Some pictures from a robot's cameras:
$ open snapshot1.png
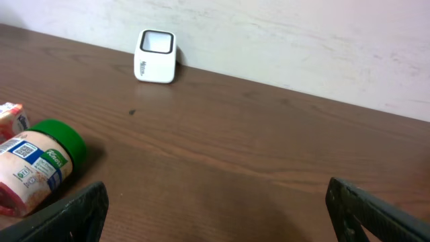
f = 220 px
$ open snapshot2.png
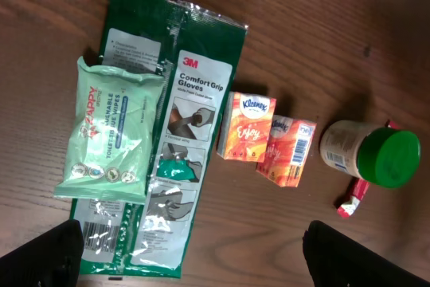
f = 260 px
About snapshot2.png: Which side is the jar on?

right

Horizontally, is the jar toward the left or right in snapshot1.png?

left

